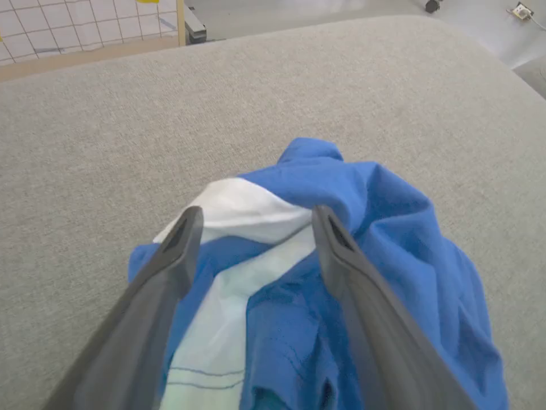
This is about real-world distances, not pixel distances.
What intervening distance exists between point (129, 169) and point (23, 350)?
0.11 meters

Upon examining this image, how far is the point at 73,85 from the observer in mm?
198

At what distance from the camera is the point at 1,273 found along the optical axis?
128 mm

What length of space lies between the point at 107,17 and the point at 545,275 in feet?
2.78

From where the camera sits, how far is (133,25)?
62.1 centimetres

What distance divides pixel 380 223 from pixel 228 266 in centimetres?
7.4

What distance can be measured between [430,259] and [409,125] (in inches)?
6.90

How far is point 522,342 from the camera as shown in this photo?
0.20 m

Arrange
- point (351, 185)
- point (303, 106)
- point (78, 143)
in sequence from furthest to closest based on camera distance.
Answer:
point (303, 106), point (78, 143), point (351, 185)

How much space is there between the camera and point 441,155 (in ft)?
0.84

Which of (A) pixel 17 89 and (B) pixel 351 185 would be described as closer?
(B) pixel 351 185

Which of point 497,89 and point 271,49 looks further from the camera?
point 497,89

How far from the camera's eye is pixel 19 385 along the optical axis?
0.11 meters

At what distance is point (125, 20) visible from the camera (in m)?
0.60

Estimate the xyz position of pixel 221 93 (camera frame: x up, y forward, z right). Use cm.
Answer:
(9.5, 22.8, -4.4)

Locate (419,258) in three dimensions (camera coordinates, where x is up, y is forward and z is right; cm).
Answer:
(-2.4, 13.2, 6.6)

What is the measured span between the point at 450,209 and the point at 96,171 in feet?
0.86

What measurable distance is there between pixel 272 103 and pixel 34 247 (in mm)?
196

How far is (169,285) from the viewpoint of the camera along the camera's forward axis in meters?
0.08

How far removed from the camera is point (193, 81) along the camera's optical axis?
228 millimetres

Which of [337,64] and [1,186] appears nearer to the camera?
[1,186]

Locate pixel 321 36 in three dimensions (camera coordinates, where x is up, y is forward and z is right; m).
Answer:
(0.194, 0.315, 0.056)

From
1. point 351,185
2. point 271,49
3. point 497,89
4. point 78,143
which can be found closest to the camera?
point 351,185
